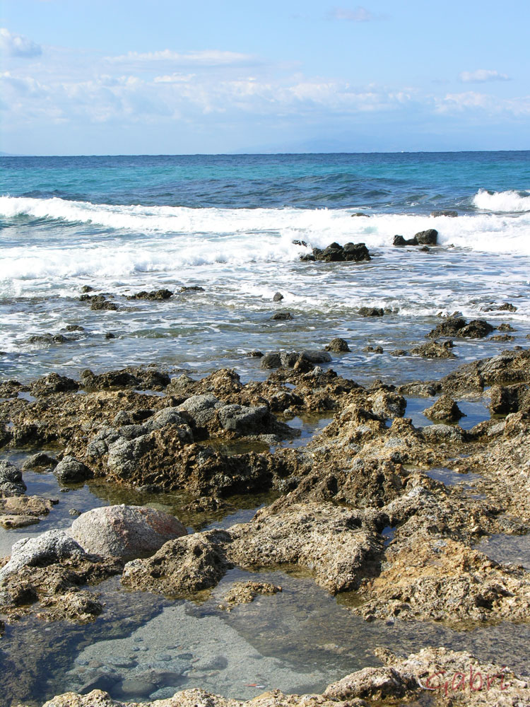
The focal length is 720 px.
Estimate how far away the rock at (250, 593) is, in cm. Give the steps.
Edge pixels: (219, 608), (281, 586)
Actual size ≈ 36.8 cm
Apparent size = √((281 − 219)² + (608 − 586)²) = 66 px
Depth = focal length × actual size ÷ apparent size = 720 × 36.8 ÷ 66 = 401.5 cm
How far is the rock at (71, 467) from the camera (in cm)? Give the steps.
Edge pixels: (53, 473), (93, 473)
Actual size ≈ 33.9 cm
Apparent size = 93 − 53 = 40 px
Depth = focal length × actual size ÷ apparent size = 720 × 33.9 ÷ 40 = 610.2 cm
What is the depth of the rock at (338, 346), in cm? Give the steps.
Edge pixels: (324, 347), (350, 349)
Actual size ≈ 35.6 cm
Apparent size = √((350 − 324)² + (349 − 347)²) = 26 px
Depth = focal length × actual size ÷ apparent size = 720 × 35.6 ÷ 26 = 985.8 cm
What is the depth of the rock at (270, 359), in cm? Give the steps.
Edge pixels: (260, 363), (281, 363)
Actual size ≈ 27.9 cm
Apparent size = 281 − 260 = 21 px
Depth = focal length × actual size ÷ apparent size = 720 × 27.9 ÷ 21 = 956.6 cm
